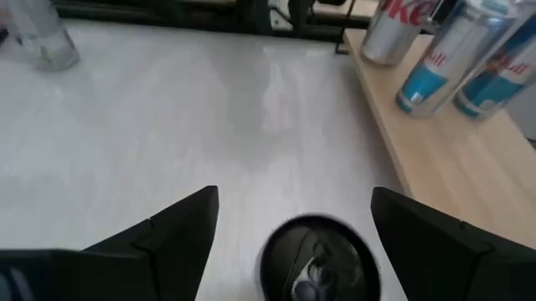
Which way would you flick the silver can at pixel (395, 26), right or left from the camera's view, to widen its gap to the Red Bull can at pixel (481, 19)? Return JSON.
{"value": "left"}
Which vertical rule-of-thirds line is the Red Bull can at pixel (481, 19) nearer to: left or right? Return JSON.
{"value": "right"}
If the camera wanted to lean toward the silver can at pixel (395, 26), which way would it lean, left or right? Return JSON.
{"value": "right"}
